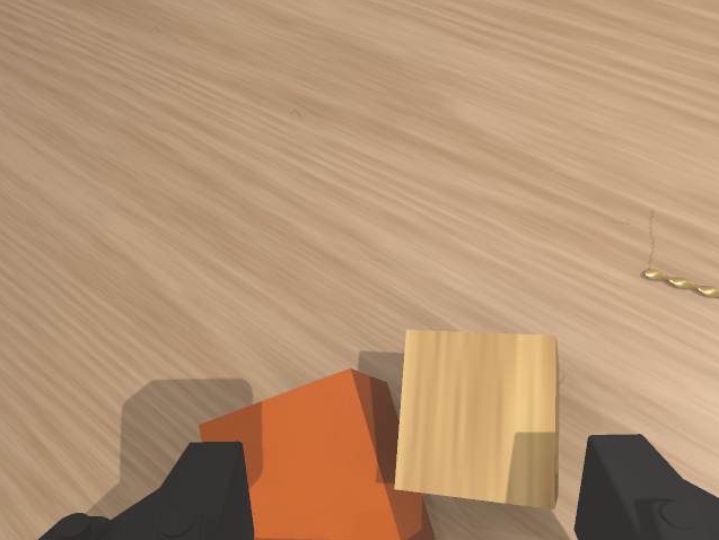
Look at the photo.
Which is further off, the spot at (160, 40) or the spot at (295, 503)?
the spot at (160, 40)
In terms of distance from the camera, does the spot at (403, 314) exceed the block at pixel (480, 417)?
yes
Is the spot at (271, 488) less than 30 cm away from where the picture was taken?
yes
how far away is the spot at (280, 328) from the camera in this shot
[centimeters]
around 22.8 cm
how far between the spot at (403, 314) and the block at pixel (480, 417)
[centimeters]
around 7.6 cm
Along the viewing direction, how far away is the spot at (420, 7) in centimeters?
around 24.8 cm
the depth at the spot at (593, 406) in centimeters?
around 18.7 cm
